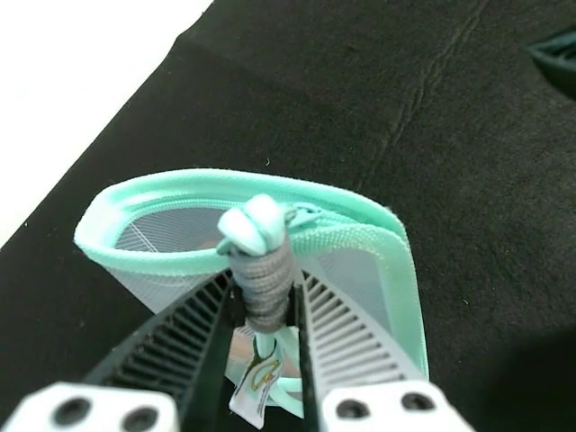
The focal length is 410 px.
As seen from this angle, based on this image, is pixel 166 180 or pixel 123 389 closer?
pixel 123 389

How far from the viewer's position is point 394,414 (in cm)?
7.1

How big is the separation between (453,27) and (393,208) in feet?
0.615

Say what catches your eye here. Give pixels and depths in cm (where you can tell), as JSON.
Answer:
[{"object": "pouch", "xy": [162, 225]}, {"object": "table cloth", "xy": [468, 181], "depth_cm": 32.4}]

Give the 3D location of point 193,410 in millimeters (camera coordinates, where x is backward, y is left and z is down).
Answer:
(-82, 17, 40)

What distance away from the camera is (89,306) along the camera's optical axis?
0.372 meters

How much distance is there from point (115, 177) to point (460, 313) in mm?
337

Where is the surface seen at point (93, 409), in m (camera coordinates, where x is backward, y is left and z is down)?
(-0.070, 0.032, 0.034)

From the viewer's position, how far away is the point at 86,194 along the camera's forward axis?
419mm

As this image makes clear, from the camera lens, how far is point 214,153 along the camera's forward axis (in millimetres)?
397

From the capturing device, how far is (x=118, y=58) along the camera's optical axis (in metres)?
0.475

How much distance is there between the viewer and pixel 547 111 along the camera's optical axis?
0.328m

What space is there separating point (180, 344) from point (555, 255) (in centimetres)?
29.2

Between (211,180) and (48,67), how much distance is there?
391 millimetres

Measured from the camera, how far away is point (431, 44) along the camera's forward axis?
1.246 feet

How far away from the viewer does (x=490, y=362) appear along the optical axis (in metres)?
0.276

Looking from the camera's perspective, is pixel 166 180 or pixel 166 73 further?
pixel 166 73
